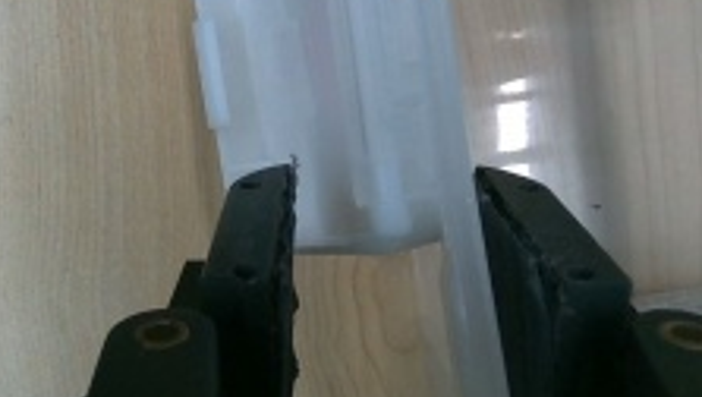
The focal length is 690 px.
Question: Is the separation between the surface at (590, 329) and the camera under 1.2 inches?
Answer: No.

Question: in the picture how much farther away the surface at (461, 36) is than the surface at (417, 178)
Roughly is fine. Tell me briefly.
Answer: About 4 inches.

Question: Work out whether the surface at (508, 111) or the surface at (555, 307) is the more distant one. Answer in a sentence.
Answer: I think the surface at (508, 111).

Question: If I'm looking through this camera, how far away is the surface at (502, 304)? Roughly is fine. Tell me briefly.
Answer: About 3 inches.

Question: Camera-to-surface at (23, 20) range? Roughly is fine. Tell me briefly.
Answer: Roughly 7 inches from the viewpoint.

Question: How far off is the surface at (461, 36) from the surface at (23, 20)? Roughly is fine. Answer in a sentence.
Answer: It's about 4 inches.

